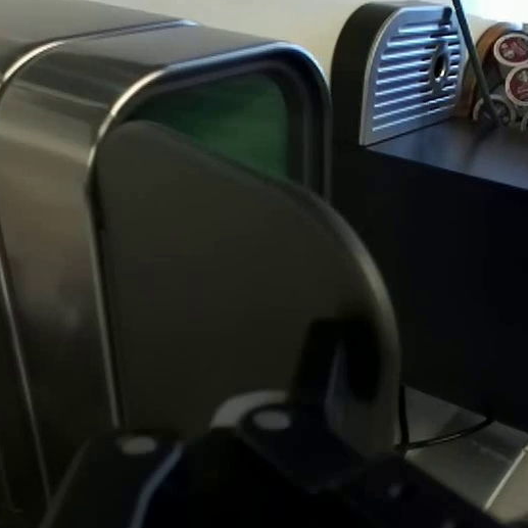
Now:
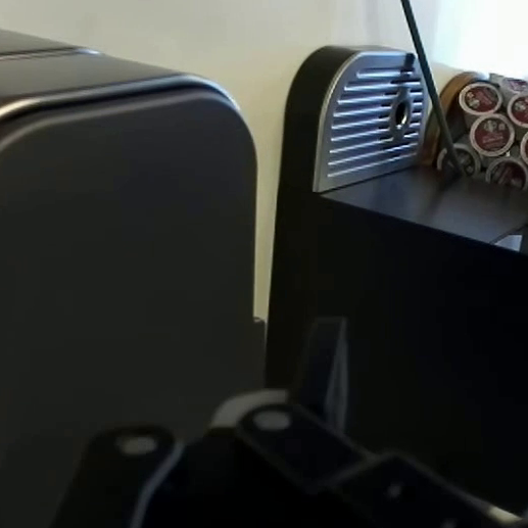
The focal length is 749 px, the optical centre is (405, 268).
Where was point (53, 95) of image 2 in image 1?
[182, 64]
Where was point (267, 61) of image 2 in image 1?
[313, 20]
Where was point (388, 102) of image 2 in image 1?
[427, 56]
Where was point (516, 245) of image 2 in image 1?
out of view
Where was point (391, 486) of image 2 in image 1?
on the gripper
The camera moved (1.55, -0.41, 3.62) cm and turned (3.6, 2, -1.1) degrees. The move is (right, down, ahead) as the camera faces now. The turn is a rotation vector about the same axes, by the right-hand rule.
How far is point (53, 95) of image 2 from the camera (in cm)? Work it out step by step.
In image 1: (182, 64)
Lens distortion: small
With the camera's turn undone = (182, 64) rotated by (-3.6, -2, 1.1) degrees = (160, 107)
Parallax in x = 160 - 53 = 107 px
Pixels from centre = 160 - 405 = -245 px
Depth = (focal length * move right - pixels from centre * move ahead) / parallax = (749 * 1.55 - (-245) * 3.62) / 107 = (1160.95 - (-886.9)) / 107 = 2047.85 / 107 = 19.1 cm
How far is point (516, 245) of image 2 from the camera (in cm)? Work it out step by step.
In image 1: out of view, so can't triangulate
Estimated depth: about 59.4 cm
